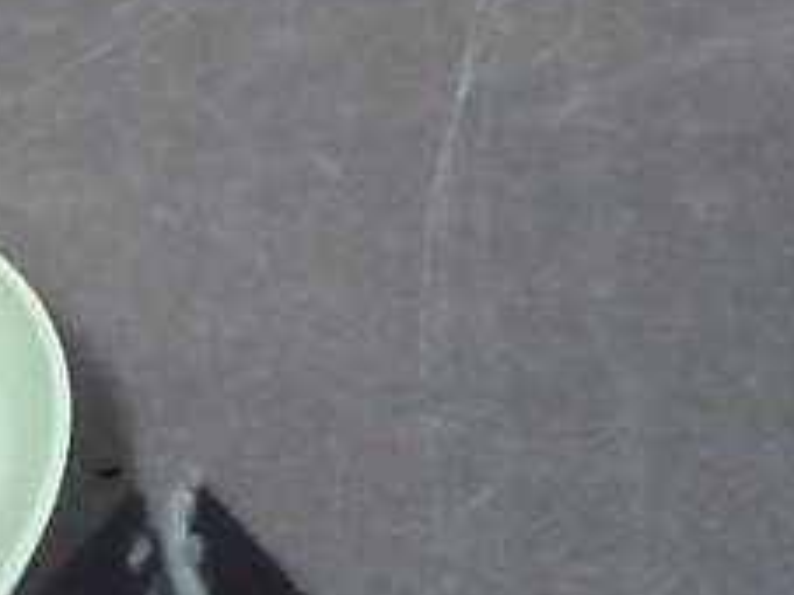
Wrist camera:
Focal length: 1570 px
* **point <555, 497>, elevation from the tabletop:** 0.0cm
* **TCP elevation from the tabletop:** 12.1cm
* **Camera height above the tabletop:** 21.7cm
